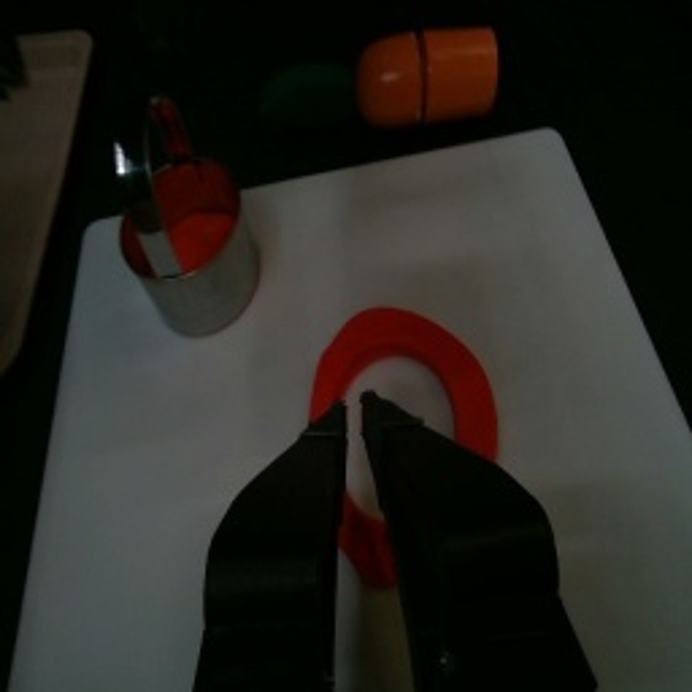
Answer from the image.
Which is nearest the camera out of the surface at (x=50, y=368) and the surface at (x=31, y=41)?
the surface at (x=50, y=368)
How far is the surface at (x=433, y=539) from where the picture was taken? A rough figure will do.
0.08 m
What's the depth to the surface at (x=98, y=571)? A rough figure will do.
0.17 m
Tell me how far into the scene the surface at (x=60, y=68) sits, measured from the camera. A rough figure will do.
0.31 m
